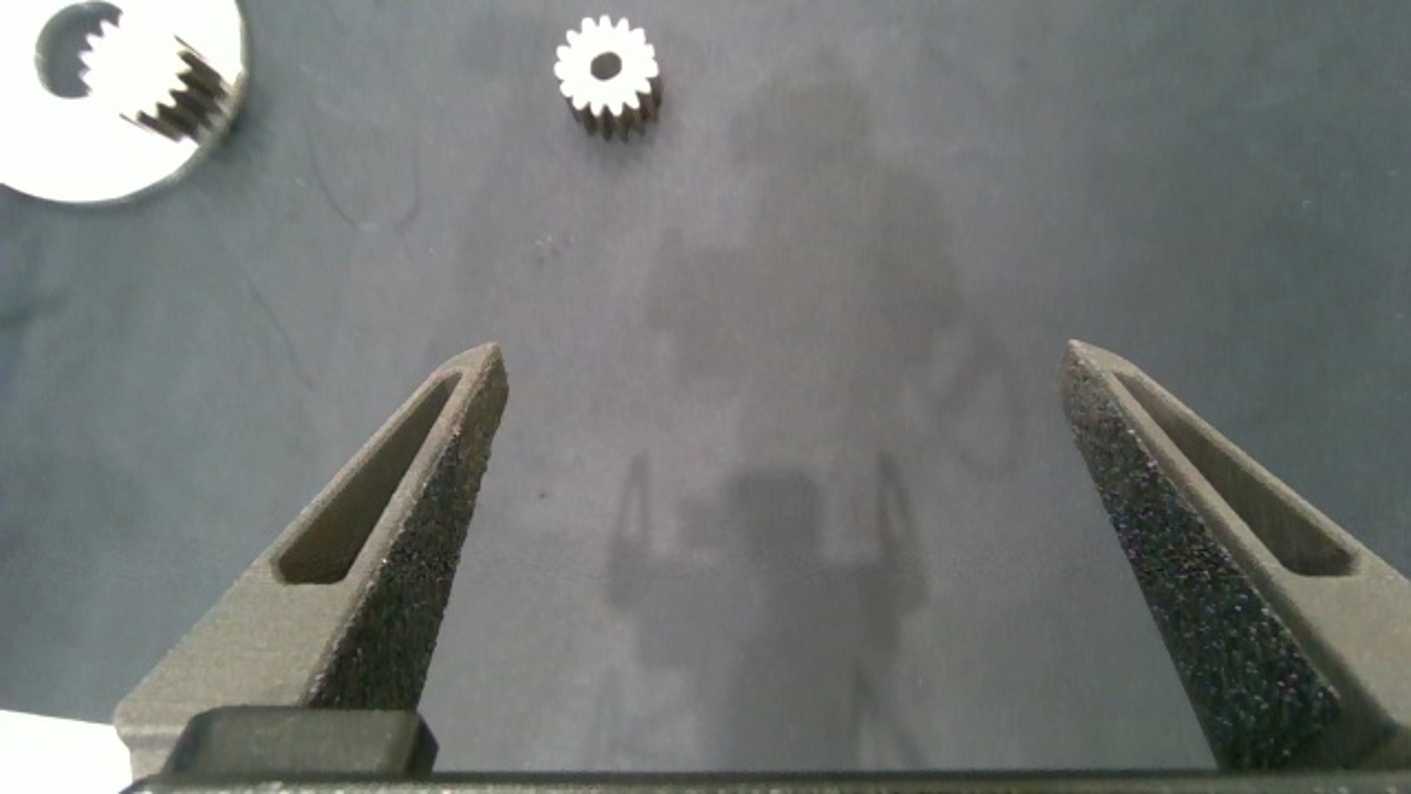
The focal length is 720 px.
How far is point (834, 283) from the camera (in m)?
0.313
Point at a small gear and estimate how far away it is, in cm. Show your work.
Pixel: (605, 69)
Edges: (556, 77), (658, 77)
Span in the image = 658 - 556 = 102 px
Actual span ~ 4.3 cm
Distance from the camera = focal length * actual span / span in the image = 720 * 4.3 / 102 = 30.4 cm
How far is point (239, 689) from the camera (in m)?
0.066
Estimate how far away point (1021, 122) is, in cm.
31.7
